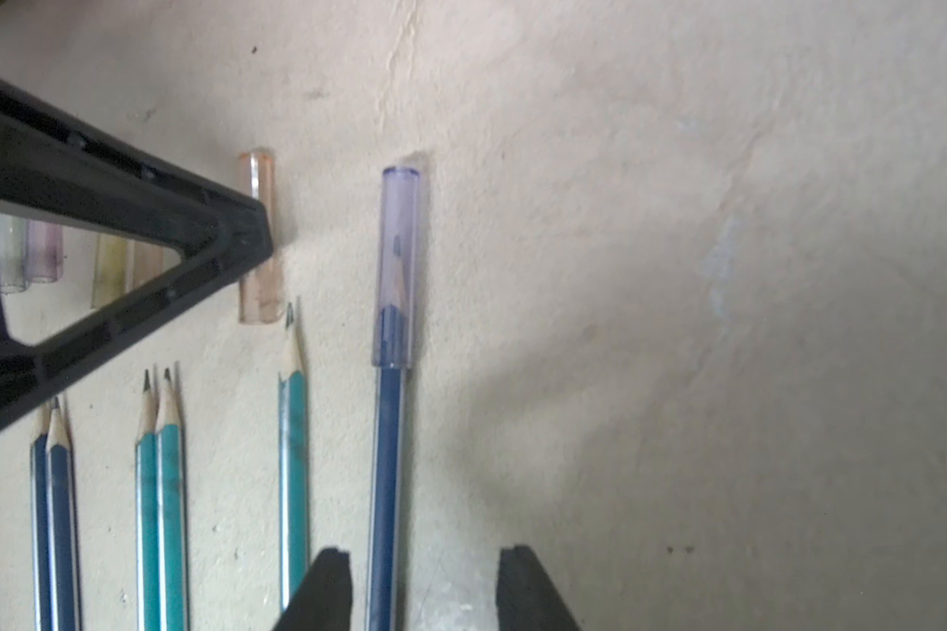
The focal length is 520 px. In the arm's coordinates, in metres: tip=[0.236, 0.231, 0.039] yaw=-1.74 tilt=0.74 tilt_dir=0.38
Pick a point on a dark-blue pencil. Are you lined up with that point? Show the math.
Dark-blue pencil: at (389, 474)
Spot straight below the gripper: (479, 542)
Offset right in the picture ≈ -0.023 m
Offset up in the picture ≈ 0.013 m
Picture right, in the arm's axes = (cos(yaw), sin(yaw)) = (cos(-1.74), sin(-1.74)) = (-0.168, -0.986)
Picture up, in the arm's axes = (-sin(yaw), cos(yaw)) = (0.986, -0.168)
Move = offset right × picture right + offset up × picture up = -0.023 × (-0.168, -0.986) + 0.013 × (0.986, -0.168) = (0.017, 0.020) m
New position = tip + move = (0.236, 0.231) + (0.017, 0.020) = (0.253, 0.251) m
Distance to move = √(0.017² + 0.020²) = 0.026 m
Lined up (within 0.02 m)? 0.026 ≥ 0.02, so no
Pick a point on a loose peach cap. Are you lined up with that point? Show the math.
Loose peach cap: at (259, 295)
Spot straight below the gripper: (479, 542)
Offset right in the picture ≈ -0.067 m
Offset up in the picture ≈ 0.059 m
Picture right, in the arm's axes = (cos(yaw), sin(yaw)) = (cos(-1.74), sin(-1.74)) = (-0.168, -0.986)
Picture up, in the arm's axes = (-sin(yaw), cos(yaw)) = (0.986, -0.168)
Move = offset right × picture right + offset up × picture up = -0.067 × (-0.168, -0.986) + 0.059 × (0.986, -0.168) = (0.069, 0.056) m
New position = tip + move = (0.236, 0.231) + (0.069, 0.056) = (0.305, 0.287) m
Distance to move = √(0.069² + 0.056²) = 0.089 m
Lined up (within 0.02 m)? 0.089 ≥ 0.02, so no
